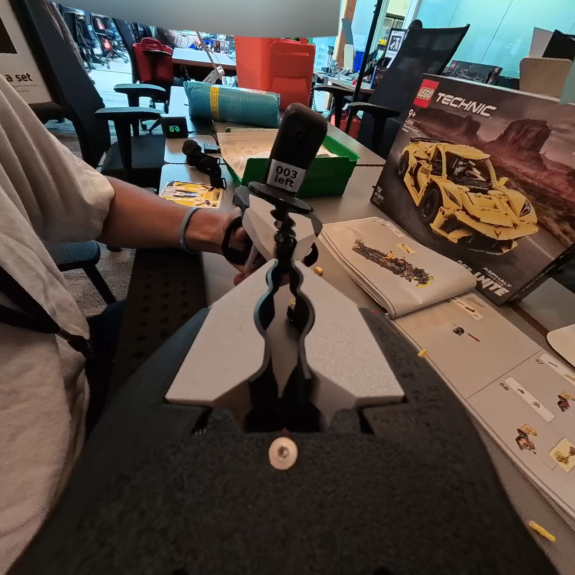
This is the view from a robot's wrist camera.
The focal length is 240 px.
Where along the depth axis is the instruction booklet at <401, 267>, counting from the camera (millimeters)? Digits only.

446

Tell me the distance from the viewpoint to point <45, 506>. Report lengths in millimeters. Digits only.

186

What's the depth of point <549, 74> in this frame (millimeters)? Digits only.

1314

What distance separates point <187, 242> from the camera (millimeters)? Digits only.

358

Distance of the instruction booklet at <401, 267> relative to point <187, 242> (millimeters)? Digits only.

371

